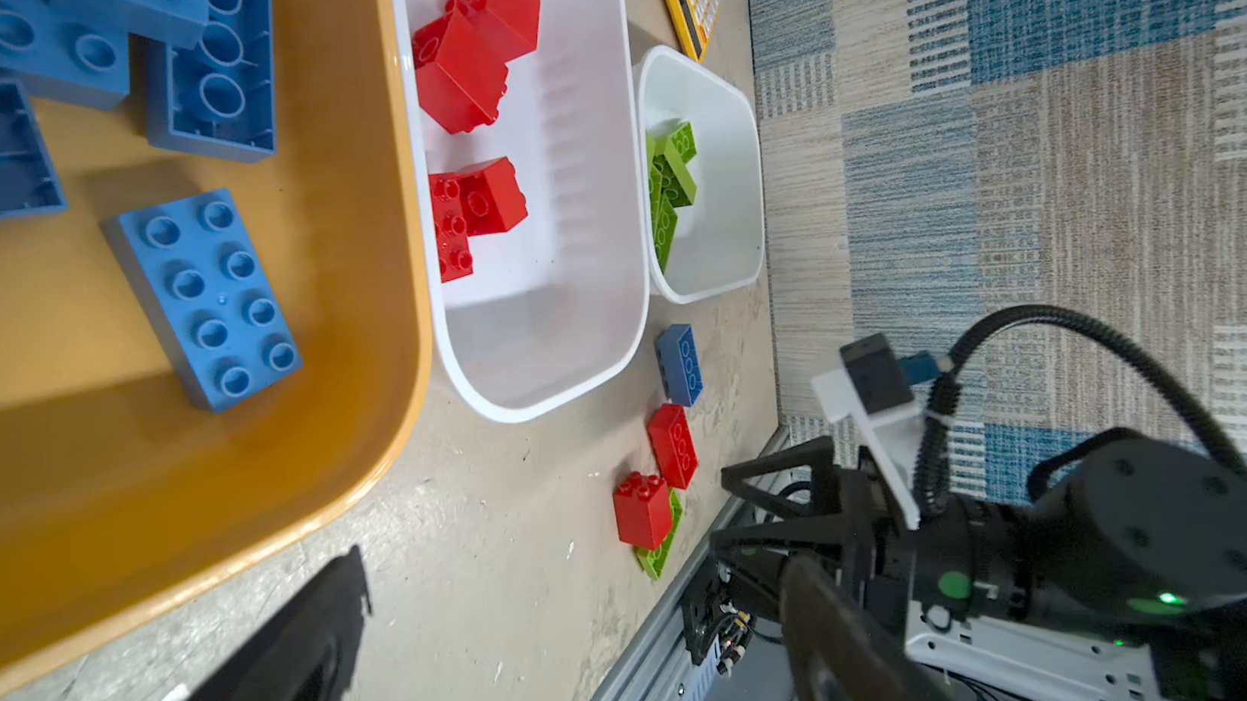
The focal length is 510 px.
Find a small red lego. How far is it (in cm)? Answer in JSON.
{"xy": [672, 439], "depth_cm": 43.1}
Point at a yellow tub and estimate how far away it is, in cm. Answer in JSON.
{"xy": [70, 499], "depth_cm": 15.1}
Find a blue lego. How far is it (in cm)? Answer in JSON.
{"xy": [182, 247], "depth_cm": 16.1}
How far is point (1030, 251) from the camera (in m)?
0.613
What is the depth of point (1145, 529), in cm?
20.0
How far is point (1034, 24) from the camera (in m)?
0.583
